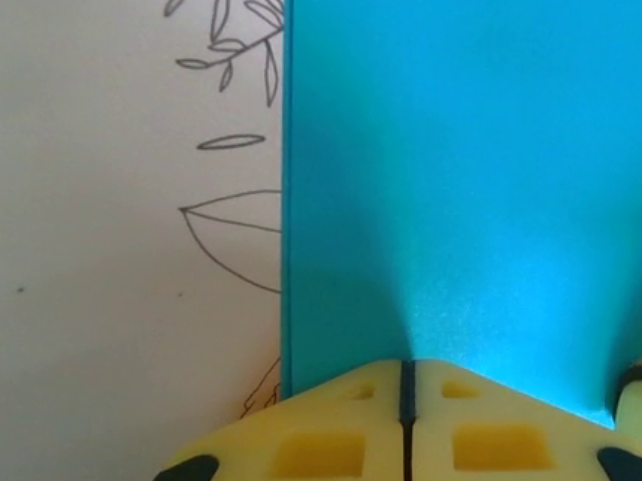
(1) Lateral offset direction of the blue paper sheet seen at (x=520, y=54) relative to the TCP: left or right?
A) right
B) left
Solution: A
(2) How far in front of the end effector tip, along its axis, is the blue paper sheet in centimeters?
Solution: 1.9cm
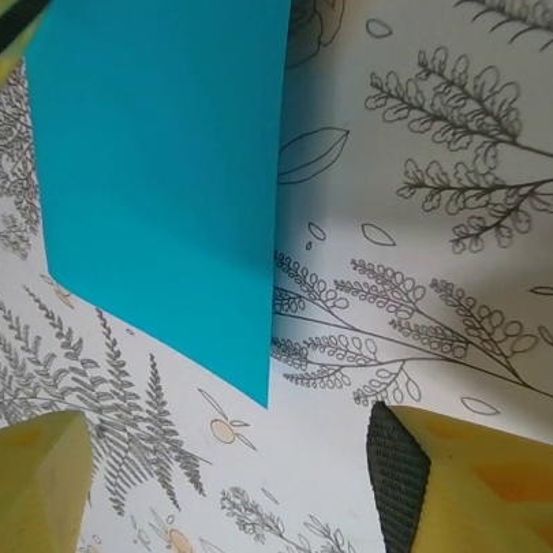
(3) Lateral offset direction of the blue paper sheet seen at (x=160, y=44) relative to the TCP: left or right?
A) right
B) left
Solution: B
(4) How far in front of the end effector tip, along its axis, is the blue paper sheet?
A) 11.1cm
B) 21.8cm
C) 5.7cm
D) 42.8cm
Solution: C
